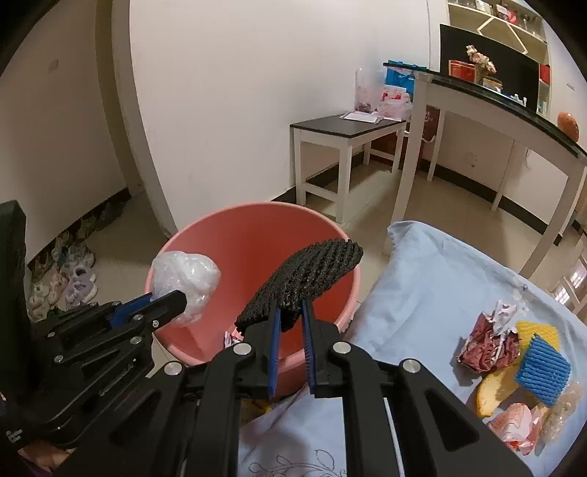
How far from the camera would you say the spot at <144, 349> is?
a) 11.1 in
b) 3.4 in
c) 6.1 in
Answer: b) 3.4 in
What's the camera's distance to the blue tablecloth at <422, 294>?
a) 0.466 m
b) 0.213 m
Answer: b) 0.213 m
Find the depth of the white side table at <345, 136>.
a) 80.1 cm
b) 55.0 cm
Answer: a) 80.1 cm
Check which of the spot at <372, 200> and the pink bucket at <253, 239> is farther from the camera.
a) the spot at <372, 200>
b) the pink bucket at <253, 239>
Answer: a) the spot at <372, 200>
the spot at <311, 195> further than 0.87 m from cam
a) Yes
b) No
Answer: a) Yes
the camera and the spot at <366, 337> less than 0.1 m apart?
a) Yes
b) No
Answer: b) No
